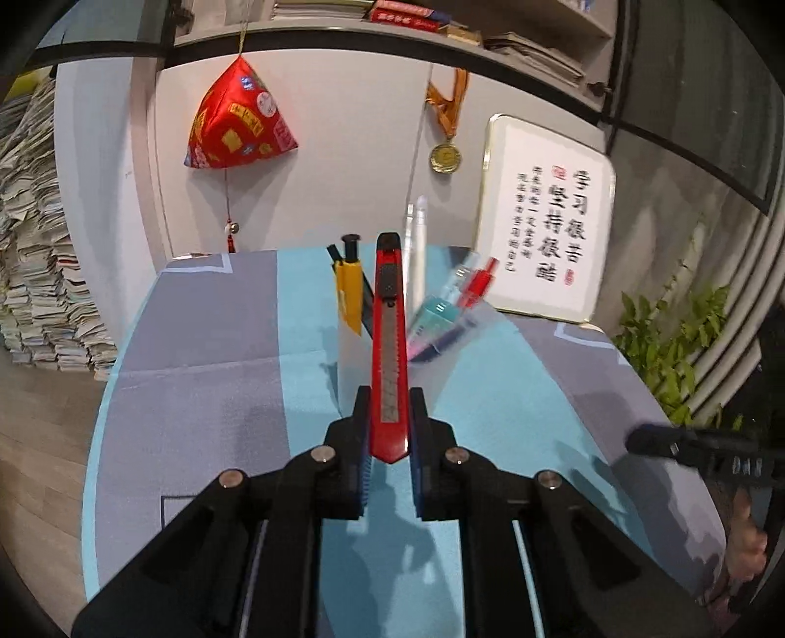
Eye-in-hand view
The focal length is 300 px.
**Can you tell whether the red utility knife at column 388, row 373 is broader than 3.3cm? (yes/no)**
No

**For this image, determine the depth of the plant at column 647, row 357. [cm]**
48.4cm

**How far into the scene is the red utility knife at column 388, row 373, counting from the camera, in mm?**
116mm

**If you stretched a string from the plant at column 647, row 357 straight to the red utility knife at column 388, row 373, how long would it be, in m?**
0.671m

